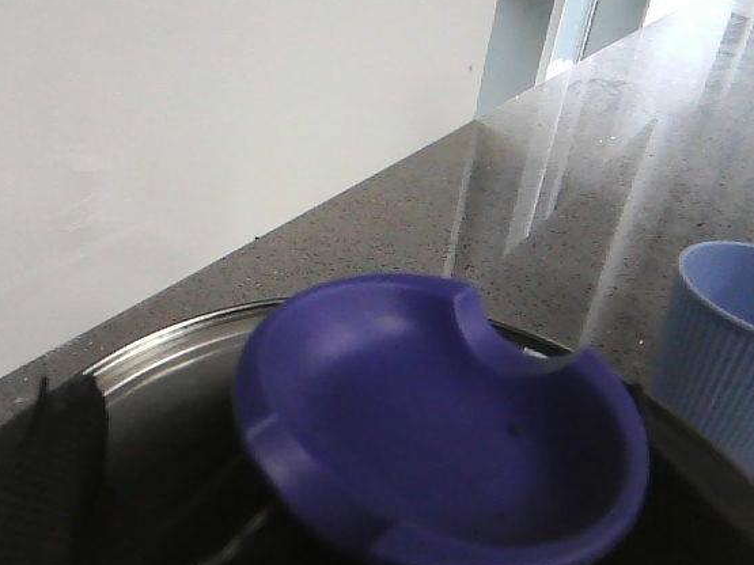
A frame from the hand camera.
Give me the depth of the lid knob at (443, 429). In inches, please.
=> 4.2
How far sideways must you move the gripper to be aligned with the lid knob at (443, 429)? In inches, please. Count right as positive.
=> +0.6
